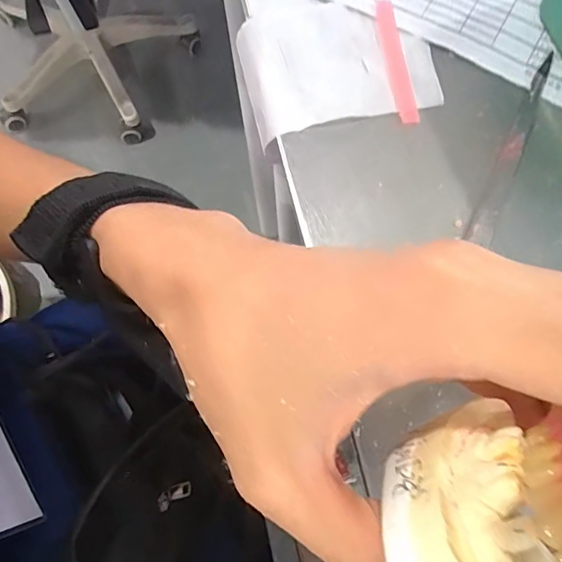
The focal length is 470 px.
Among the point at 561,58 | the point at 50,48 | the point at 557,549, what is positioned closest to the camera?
the point at 557,549

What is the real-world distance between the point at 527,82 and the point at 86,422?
0.397 m

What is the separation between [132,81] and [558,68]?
129.2cm

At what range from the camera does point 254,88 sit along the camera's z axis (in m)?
0.265

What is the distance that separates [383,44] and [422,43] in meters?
0.021

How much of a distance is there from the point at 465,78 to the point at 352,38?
6.4 cm

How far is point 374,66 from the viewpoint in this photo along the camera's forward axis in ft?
0.833

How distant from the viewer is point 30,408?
0.385 metres

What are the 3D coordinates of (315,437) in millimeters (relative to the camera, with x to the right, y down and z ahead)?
(9, 39, 115)

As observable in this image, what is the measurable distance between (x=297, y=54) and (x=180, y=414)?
29.6 cm

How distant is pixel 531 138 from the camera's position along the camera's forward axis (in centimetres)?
23.7

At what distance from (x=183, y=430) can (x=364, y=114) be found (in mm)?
300

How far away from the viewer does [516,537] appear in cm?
9.7

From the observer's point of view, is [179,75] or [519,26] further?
[179,75]

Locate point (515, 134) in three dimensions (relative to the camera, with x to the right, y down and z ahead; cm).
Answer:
(11.8, -7.3, 23.6)

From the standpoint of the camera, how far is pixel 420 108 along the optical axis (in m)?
0.246

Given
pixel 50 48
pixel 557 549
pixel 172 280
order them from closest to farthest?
1. pixel 557 549
2. pixel 172 280
3. pixel 50 48

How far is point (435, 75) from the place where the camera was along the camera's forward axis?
0.818ft

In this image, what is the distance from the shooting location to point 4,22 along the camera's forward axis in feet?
4.325

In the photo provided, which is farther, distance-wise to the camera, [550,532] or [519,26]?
[519,26]

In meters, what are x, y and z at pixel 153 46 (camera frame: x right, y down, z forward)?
(-0.326, -0.602, 1.249)

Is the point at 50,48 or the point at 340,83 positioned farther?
the point at 50,48

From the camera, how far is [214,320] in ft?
0.419
